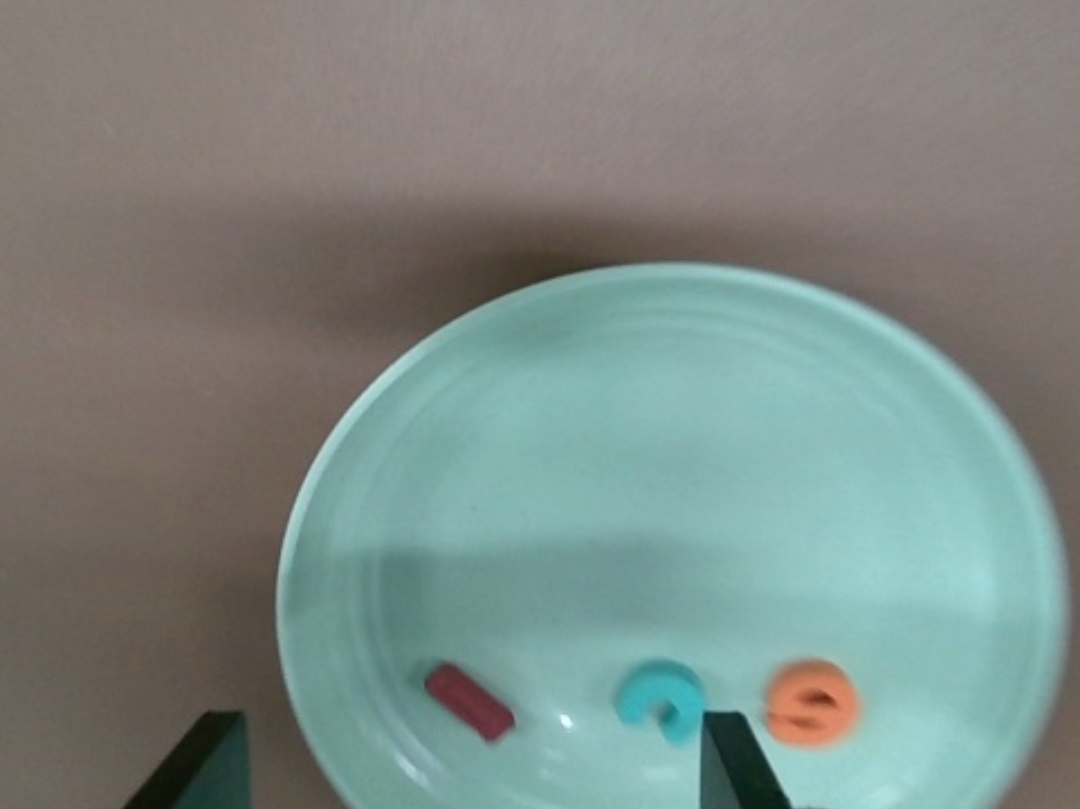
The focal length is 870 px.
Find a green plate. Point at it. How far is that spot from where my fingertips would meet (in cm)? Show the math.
Where the fingertips would meet: pixel (475, 739), depth ~ 16.4 cm
Green plate: pixel (715, 468), depth ~ 22.9 cm
Forward = object depth - fingertip depth = 22.9 - 16.4 = 6.5 cm
Right of the fingertips ~ 5.9 cm
Down from the fingertips ~ -4.7 cm
Total distance = sqrt(forward**2 + right**2 + down**2) = sqrt(6.5**2 + 5.9**2 + (-4.7)**2) = 10.0 cm
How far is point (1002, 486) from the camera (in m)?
0.207
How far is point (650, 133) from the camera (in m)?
0.210
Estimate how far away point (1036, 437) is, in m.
0.226
